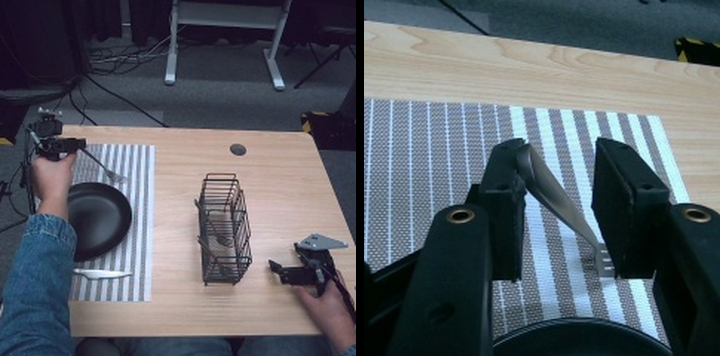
greater camera distance (the surface at [613, 35], the surface at [376, 205]):
surface at [613, 35]
the surface at [449, 177] ↔ the surface at [624, 104] distance (cm):
18
the surface at [416, 138] → the surface at [513, 327] length (cm):
14
farthest of the surface at [416, 138] and the surface at [513, 327]:
surface at [416, 138]
the surface at [624, 104] camera depth (cm):
31
the surface at [525, 83] depth value (cm):
28
camera-to-surface at [449, 177] distance (cm):
22
estimated 3D distance, the surface at [376, 205] to the surface at [613, 35] (cm):
144
